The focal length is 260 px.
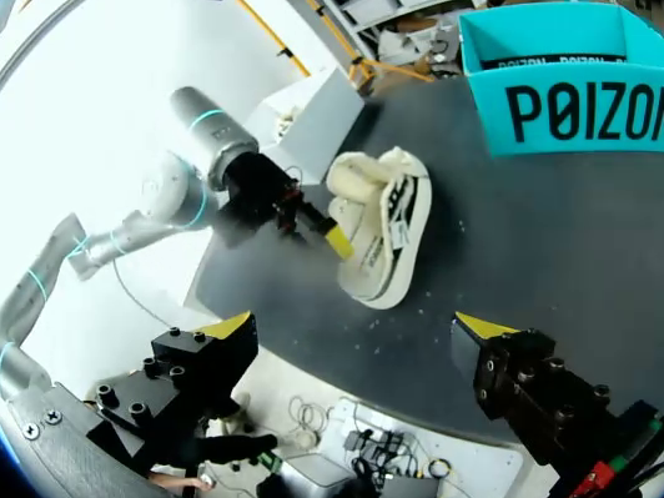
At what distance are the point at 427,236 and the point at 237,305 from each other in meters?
0.442

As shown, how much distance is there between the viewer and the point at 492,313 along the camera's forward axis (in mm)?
262

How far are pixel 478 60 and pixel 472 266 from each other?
16.58 inches

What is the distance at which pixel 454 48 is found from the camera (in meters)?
1.205

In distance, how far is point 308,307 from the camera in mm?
444

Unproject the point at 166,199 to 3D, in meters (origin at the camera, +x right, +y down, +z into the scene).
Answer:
(-0.233, -0.064, 0.313)

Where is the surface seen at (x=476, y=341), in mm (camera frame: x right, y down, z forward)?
(53, 36, 84)

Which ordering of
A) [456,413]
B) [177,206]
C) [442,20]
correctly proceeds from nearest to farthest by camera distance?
1. [456,413]
2. [177,206]
3. [442,20]

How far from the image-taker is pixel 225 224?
0.290m

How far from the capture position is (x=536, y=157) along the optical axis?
0.291 meters

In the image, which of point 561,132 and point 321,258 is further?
point 321,258

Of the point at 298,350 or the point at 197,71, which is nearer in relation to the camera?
the point at 298,350

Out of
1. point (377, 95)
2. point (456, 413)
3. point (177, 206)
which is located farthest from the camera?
point (377, 95)

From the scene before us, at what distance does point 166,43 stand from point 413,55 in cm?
211.7

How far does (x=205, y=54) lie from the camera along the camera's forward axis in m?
1.312

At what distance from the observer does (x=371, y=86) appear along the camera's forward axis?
82.49 inches

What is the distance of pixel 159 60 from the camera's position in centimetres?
110.2

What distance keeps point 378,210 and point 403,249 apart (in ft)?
0.220

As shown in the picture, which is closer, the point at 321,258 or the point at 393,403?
the point at 393,403

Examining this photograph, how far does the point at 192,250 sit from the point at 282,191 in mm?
1238

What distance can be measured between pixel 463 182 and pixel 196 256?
4.177 ft

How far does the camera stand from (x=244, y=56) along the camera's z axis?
151.8 centimetres

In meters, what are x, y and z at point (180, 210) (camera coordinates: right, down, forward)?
(-0.220, -0.051, 0.334)
